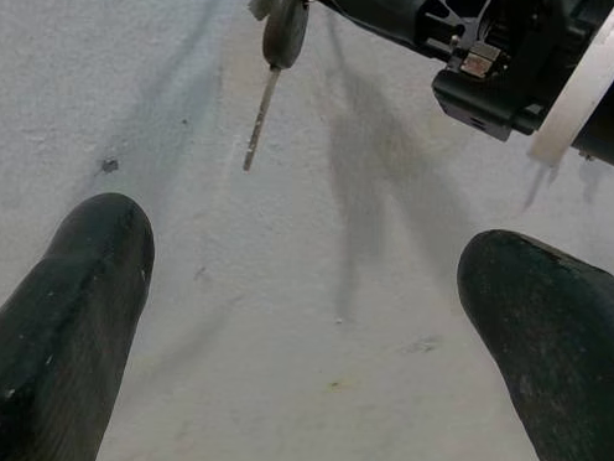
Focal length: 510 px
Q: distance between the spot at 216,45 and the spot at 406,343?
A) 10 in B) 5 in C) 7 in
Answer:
A) 10 in
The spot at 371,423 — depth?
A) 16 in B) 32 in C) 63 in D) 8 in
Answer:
A) 16 in
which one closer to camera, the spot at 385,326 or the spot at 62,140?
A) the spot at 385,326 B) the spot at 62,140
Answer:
B) the spot at 62,140
